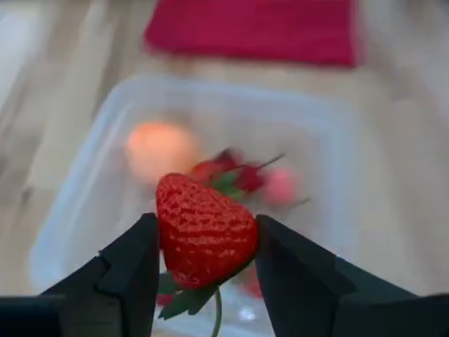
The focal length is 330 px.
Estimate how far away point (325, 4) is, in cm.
45.5
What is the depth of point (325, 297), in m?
0.062
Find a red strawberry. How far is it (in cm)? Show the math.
Pixel: (208, 224)
Edges: (202, 186), (214, 282)
Apparent size = sqrt((214 - 202)**2 + (282 - 186)**2) = 97 px
Actual size ~ 3.1 cm
Distance = focal length * actual size / apparent size = 330 * 3.1 / 97 = 10.5 cm
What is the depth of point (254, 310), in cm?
24.0
